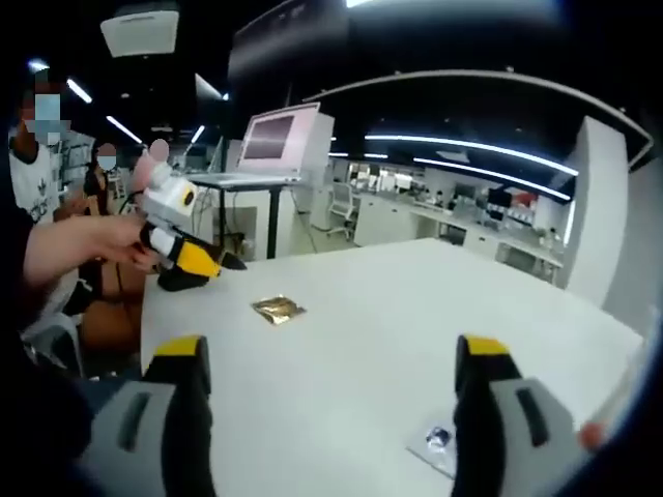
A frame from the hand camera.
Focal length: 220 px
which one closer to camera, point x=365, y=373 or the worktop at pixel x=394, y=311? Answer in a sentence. Point x=365, y=373 is nearer.
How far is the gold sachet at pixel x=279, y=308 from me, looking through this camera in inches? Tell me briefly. Roughly 12.6 inches from the viewpoint.
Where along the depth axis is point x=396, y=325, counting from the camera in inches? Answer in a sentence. It's 12.4 inches away.
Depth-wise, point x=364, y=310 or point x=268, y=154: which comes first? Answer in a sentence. Point x=364, y=310 is nearer.
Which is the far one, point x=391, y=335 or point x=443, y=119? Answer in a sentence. My answer is point x=443, y=119.
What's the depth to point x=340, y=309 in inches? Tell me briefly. 13.5 inches from the camera.
